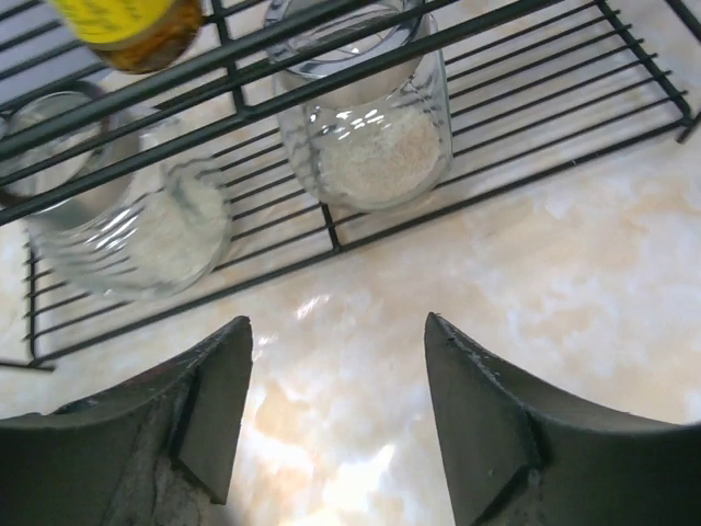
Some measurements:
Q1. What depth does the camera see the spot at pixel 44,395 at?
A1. I'd say 28.2 cm.

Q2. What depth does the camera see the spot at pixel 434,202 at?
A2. I'd say 26.4 cm.

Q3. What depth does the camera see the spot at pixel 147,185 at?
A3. I'd say 19.6 cm.

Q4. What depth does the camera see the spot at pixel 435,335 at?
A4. I'd say 13.1 cm.

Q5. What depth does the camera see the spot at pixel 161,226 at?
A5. I'd say 21.9 cm.

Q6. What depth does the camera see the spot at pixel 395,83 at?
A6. I'd say 17.0 cm.

